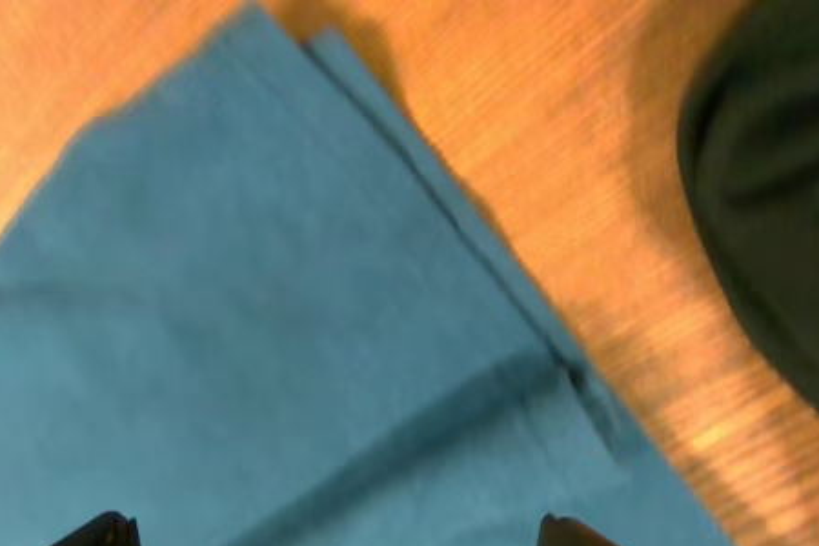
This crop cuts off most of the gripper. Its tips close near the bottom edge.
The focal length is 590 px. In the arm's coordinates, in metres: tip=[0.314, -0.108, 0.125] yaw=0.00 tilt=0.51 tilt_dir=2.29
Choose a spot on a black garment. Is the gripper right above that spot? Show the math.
Black garment: at (803, 124)
Going straight down, the gripper lands at: (463, 401)
Offset right in the picture ≈ 0.095 m
Offset up in the picture ≈ 0.088 m
Picture right, in the arm's axes = (cos(yaw), sin(yaw)) = (cos(0.00), sin(0.00)) = (1.000, 0.000)
Picture up, in the arm's axes = (-sin(yaw), cos(yaw)) = (0.000, 1.000)
Move = offset right × picture right + offset up × picture up = 0.095 × (1.000, 0.000) + 0.088 × (0.000, 1.000) = (0.095, 0.088) m
Goal = tip + move = (0.314, -0.108) + (0.095, 0.088) = (0.409, -0.020) m
Distance to move = √(0.095² + 0.088²) = 0.129 m
Lined up (within 0.02 m)? 0.129 ≥ 0.02, so no
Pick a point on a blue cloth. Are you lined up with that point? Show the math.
Blue cloth: at (248, 353)
Going straight down, the gripper lands at: (463, 401)
Offset right in the picture ≈ -0.092 m
Offset up in the picture ≈ 0.014 m
Picture right, in the arm's axes = (cos(yaw), sin(yaw)) = (cos(0.00), sin(0.00)) = (1.000, 0.000)
Picture up, in the arm's axes = (-sin(yaw), cos(yaw)) = (0.000, 1.000)
Move = offset right × picture right + offset up × picture up = -0.092 × (1.000, 0.000) + 0.014 × (0.000, 1.000) = (-0.092, 0.014) m
Goal = tip + move = (0.314, -0.108) + (-0.092, 0.014) = (0.222, -0.094) m
Distance to move = √((-0.092)² + 0.014²) = 0.093 m
Lined up (within 0.02 m)? 0.093 ≥ 0.02, so no
